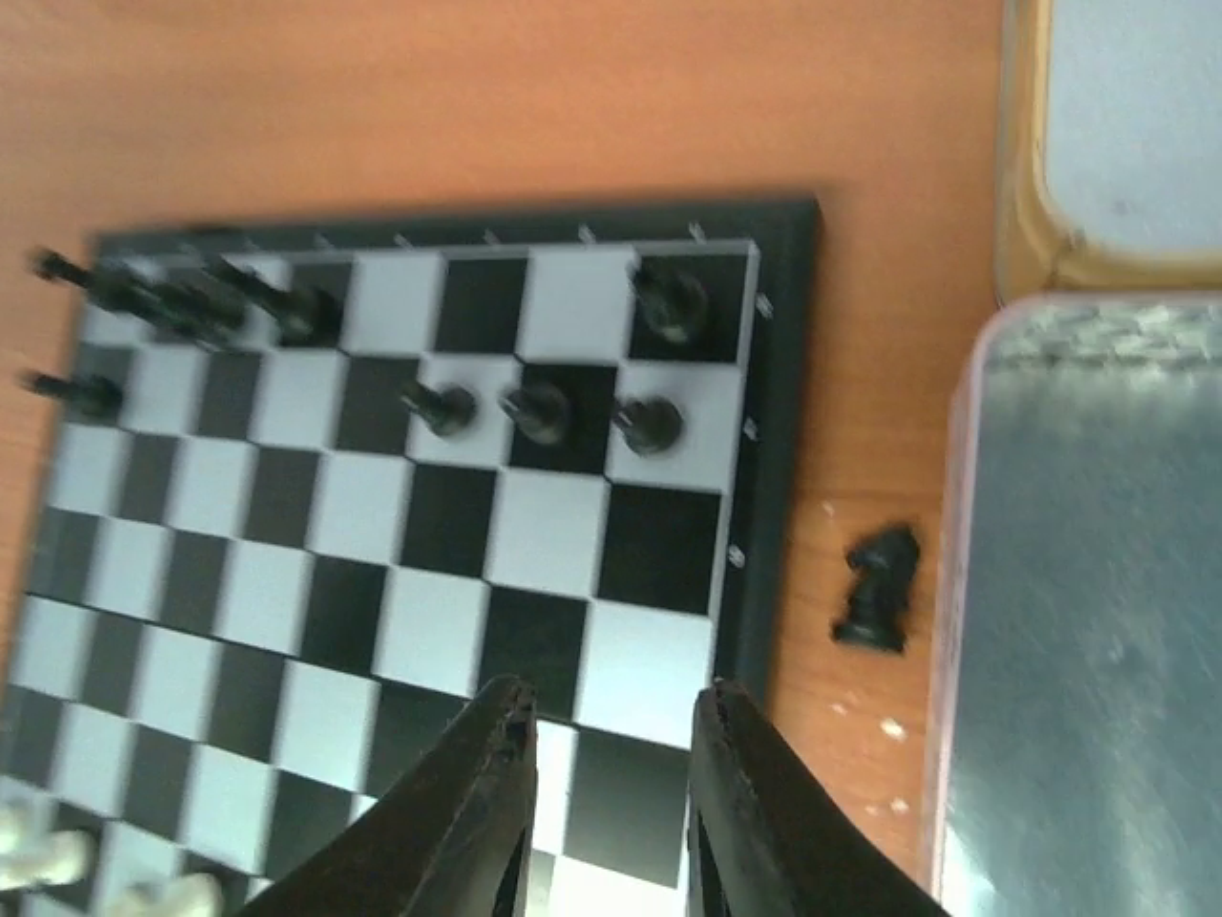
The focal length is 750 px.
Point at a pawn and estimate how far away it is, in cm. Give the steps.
Location: (652, 425)
Opposite edges: (620, 429), (683, 424)
Apparent size = sqrt((683 - 620)**2 + (429 - 424)**2) = 63 px
Real size ~ 1.7 cm
Depth = focal length * real size / apparent size = 750 * 1.7 / 63 = 20.2 cm
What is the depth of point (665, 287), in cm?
17.5
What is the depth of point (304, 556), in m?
0.23
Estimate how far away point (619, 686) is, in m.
0.19
